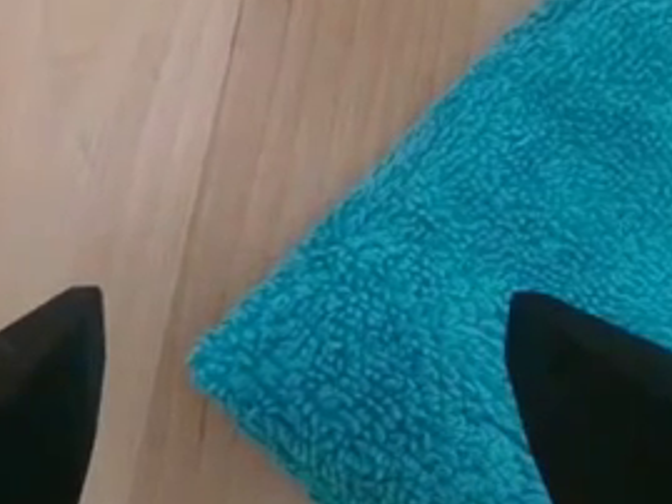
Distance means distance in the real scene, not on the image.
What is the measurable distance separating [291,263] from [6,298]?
0.174 ft

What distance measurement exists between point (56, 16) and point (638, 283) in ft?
0.392

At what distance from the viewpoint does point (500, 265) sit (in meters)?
0.147

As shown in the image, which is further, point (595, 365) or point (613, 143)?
point (613, 143)

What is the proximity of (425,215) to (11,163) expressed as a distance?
77 millimetres

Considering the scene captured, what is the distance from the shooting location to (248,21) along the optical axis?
158 millimetres

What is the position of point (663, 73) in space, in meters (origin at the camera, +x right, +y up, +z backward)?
(0.060, 0.033, -0.157)

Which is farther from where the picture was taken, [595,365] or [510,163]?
[510,163]

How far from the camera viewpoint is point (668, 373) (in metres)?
0.092

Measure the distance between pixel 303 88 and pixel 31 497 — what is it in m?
0.097

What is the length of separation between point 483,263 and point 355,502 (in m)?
0.046

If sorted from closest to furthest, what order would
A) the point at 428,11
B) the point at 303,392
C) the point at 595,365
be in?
1. the point at 595,365
2. the point at 303,392
3. the point at 428,11

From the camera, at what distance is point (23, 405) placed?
0.263 feet

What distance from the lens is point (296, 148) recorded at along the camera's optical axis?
0.158 meters

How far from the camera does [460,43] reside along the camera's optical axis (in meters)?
0.166

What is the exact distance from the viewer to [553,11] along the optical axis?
0.511 ft

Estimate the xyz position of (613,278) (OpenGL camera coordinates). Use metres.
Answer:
(0.049, -0.004, -0.154)

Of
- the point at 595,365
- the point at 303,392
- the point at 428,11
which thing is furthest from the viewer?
the point at 428,11

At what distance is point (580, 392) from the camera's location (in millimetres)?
95

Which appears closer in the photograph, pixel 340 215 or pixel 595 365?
pixel 595 365

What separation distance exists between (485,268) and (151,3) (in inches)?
3.17

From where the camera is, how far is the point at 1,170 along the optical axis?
146 mm

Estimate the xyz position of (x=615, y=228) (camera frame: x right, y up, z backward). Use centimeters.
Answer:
(5.0, 0.5, -15.5)
